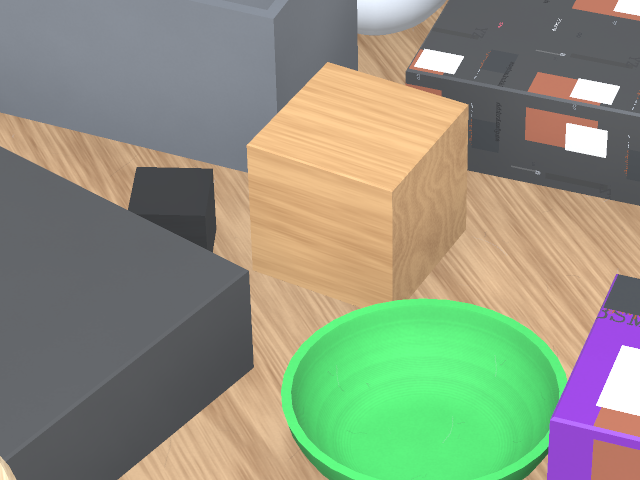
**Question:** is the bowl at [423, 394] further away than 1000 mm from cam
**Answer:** no

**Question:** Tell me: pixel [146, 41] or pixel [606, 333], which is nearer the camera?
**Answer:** pixel [606, 333]

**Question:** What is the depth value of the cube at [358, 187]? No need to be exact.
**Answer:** 768 mm

